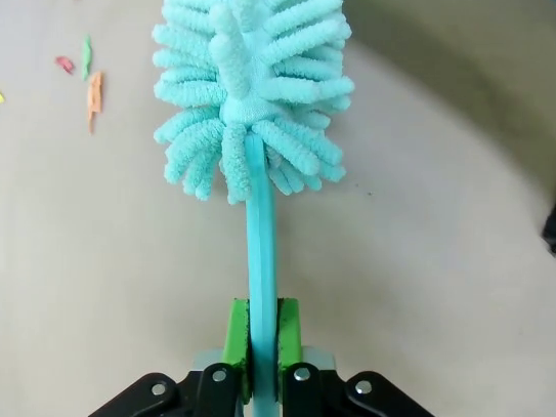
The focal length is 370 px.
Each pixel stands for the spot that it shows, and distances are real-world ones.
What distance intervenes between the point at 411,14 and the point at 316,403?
0.213m

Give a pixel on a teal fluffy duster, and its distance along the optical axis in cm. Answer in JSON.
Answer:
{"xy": [251, 77], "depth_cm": 11.0}

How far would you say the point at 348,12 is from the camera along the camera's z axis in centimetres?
19.8

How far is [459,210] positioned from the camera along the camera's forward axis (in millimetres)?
193

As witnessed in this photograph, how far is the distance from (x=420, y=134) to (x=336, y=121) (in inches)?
1.90

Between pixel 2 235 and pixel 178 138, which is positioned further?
pixel 2 235

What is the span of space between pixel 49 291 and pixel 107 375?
0.228ft

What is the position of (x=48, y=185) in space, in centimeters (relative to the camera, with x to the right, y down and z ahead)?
(-15.2, -1.7, 21.4)

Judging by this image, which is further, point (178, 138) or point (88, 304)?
point (88, 304)

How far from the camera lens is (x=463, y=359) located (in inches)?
7.55

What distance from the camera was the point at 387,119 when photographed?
0.645 feet

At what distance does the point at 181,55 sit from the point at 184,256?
0.122 m

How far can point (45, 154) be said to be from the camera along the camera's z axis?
0.214m

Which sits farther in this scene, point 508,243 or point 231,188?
point 508,243

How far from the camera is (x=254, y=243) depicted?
12.0 cm

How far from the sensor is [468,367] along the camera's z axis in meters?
0.191

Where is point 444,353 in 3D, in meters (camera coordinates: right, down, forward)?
(0.100, 0.085, 0.193)

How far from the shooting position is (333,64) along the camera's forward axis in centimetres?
11.7
